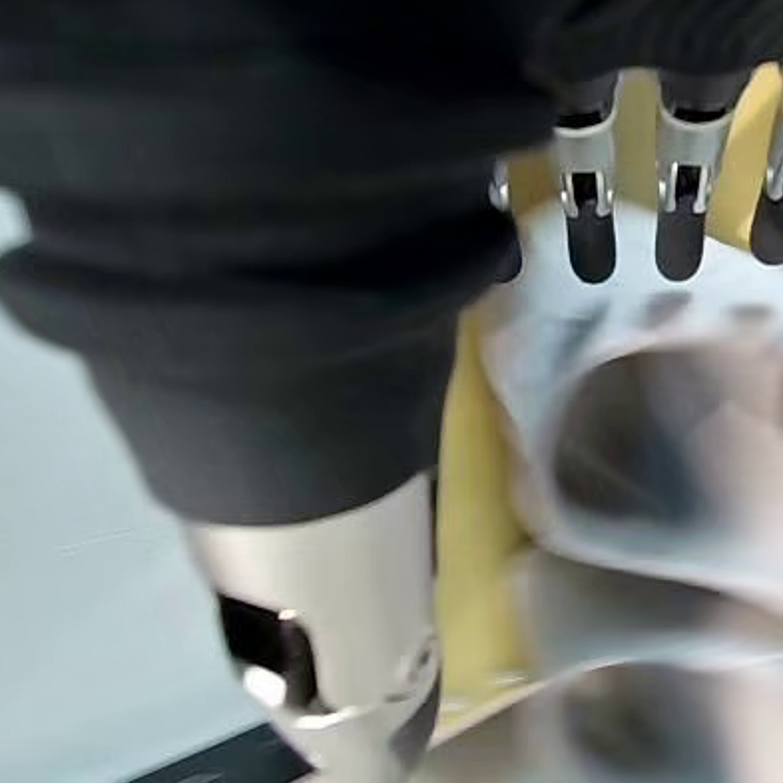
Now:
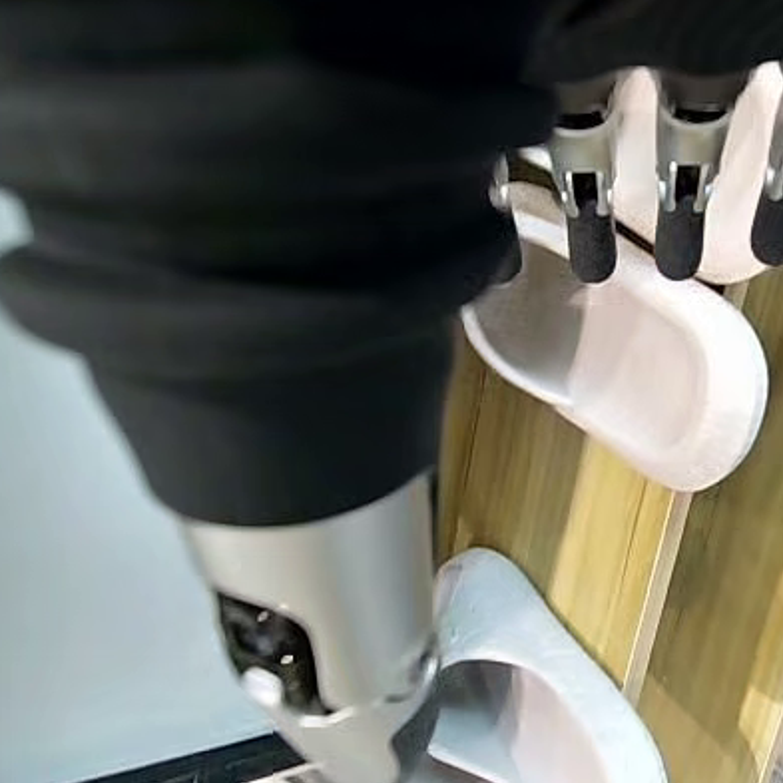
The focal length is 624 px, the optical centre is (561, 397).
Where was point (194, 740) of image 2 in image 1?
[144, 705]
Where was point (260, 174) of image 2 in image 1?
on the gripper
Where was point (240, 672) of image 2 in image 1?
on the gripper
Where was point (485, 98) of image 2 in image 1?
on the gripper
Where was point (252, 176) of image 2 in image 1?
on the gripper
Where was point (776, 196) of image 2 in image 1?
on the gripper
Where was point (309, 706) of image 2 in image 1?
on the gripper
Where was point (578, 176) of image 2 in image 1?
on the gripper
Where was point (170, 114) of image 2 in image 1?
on the gripper
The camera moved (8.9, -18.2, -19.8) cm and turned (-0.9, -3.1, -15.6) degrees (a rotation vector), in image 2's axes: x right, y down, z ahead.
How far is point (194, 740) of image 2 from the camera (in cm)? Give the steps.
In image 1: (144, 705)
Lens distortion: small
With the camera's turn undone = (144, 705) rotated by (0.9, 3.1, 15.6) degrees = (131, 569)
Parallax in y = 569 - 740 = -171 px
Pixels from centre = 569 - 397 = 172 px
Depth = (focal length * move down - pixels from centre * move ahead) / parallax = (624 * (-18.2) - 172 * (-19.8)) / (-171) = (-11356.8 - (-3405.6)) / (-171) = -7951.2 / (-171) = 46.5 cm
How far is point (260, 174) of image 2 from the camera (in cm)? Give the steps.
In image 1: it moves with the camera, so can't triangulate
Depth by eye: about 4.0 cm
